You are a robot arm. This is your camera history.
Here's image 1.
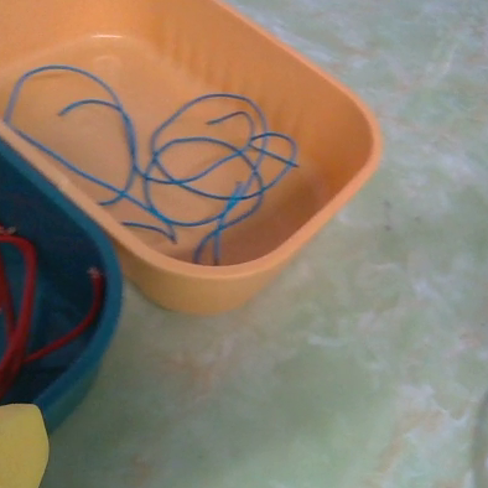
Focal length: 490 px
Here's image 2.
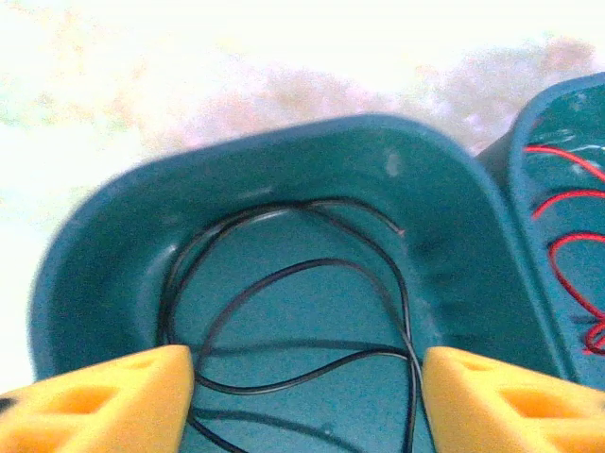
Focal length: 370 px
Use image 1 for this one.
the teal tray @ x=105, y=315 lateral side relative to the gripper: left
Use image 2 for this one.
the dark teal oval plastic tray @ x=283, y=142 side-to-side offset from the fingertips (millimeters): left: 9
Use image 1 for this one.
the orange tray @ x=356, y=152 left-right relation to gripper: right
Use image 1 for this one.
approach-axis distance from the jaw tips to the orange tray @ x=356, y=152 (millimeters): 201
